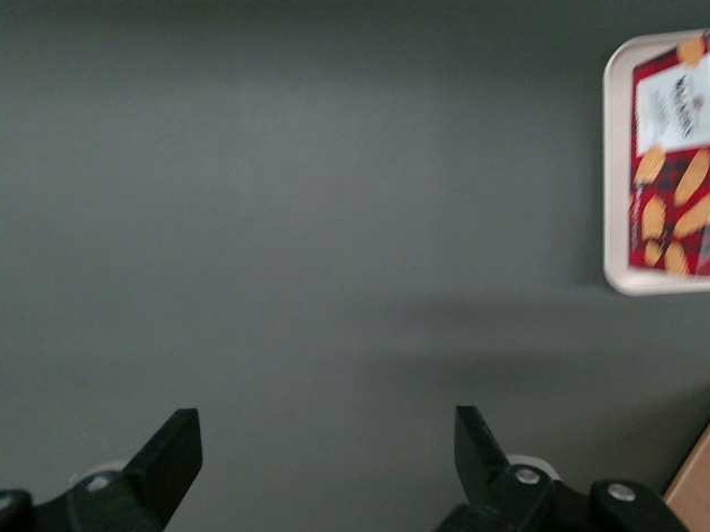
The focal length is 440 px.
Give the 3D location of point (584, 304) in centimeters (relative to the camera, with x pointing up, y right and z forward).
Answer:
(-4.4, 26.0, 48.9)

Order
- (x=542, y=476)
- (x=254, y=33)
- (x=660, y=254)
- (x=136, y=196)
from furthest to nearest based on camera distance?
(x=136, y=196) > (x=254, y=33) > (x=660, y=254) > (x=542, y=476)

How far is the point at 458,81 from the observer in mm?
465

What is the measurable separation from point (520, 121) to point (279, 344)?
0.368 metres

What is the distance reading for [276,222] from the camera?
1.633 feet

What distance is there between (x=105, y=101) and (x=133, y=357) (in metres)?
0.301

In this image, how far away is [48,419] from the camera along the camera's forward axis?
551 millimetres

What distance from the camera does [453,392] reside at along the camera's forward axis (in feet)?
1.682

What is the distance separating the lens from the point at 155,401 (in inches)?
21.19

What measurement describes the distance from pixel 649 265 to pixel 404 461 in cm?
35.3

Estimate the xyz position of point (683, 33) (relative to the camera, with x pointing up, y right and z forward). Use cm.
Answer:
(23.6, 33.3, 44.3)

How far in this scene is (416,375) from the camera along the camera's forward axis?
1.682 feet

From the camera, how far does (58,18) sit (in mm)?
483

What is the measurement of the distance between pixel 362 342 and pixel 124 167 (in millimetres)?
341

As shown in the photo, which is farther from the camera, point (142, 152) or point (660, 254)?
point (142, 152)

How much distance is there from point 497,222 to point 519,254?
4.4 cm

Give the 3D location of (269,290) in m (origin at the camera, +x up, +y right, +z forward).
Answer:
(-0.028, -0.100, 0.509)

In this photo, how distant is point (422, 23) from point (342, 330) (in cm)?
34.7

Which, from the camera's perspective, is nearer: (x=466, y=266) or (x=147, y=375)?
(x=466, y=266)

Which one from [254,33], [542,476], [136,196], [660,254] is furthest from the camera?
[136,196]

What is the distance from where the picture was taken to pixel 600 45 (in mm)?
451

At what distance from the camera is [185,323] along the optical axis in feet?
1.712

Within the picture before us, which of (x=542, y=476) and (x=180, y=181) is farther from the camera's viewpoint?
(x=180, y=181)
